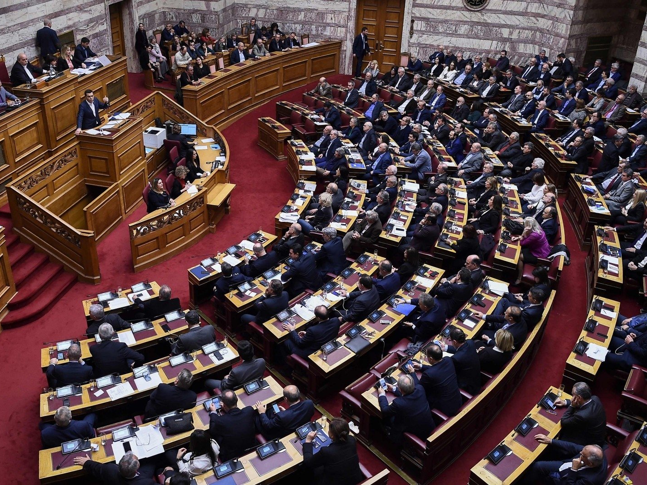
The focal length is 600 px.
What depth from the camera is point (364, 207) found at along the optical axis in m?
12.1

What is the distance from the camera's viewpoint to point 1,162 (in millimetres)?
10959

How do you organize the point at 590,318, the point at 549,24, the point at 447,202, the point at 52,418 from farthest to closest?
the point at 549,24
the point at 447,202
the point at 590,318
the point at 52,418

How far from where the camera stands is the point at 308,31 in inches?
866

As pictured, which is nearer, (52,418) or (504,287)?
(52,418)

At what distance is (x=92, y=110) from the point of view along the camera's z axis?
12248 millimetres

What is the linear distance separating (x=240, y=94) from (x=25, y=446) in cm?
1267

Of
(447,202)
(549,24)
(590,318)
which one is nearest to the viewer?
(590,318)

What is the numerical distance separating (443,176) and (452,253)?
9.95 feet

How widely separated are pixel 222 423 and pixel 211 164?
7720 millimetres

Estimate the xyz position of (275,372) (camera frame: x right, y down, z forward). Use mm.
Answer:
(-691, 1877, 8617)

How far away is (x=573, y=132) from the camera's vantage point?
14.3m

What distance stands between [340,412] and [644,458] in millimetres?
3530

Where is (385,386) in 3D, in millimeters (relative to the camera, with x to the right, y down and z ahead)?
(753, 1742, 7192)

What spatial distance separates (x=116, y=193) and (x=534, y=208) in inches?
325

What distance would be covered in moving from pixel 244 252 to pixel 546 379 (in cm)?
522

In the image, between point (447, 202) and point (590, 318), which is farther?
point (447, 202)

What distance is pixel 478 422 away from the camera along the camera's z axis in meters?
7.29

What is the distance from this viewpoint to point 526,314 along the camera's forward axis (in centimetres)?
792

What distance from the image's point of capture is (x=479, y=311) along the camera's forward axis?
8556mm

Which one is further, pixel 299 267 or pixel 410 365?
pixel 299 267

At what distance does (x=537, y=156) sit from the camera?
1466 cm

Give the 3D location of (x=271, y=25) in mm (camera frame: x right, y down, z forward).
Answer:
(-1877, -7783, 21359)
